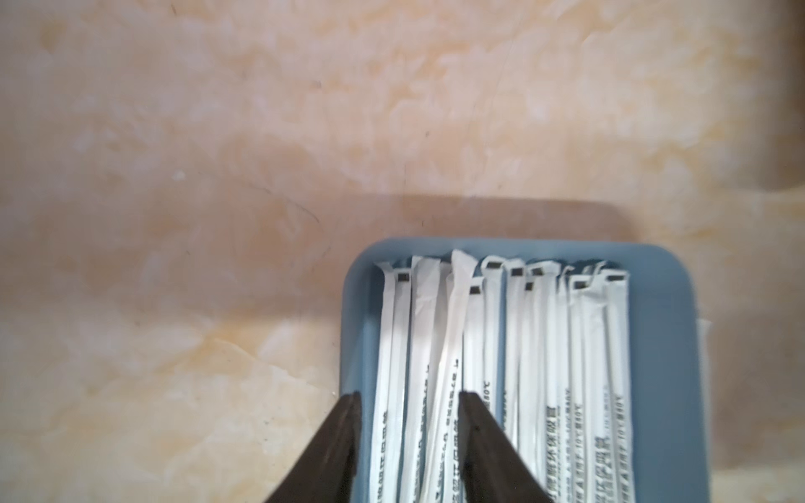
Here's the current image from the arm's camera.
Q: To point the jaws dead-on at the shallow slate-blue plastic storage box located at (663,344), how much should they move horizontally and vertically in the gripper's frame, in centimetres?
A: 14.6 right / 2.9 down
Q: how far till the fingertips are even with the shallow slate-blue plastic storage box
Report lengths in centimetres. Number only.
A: 5.7
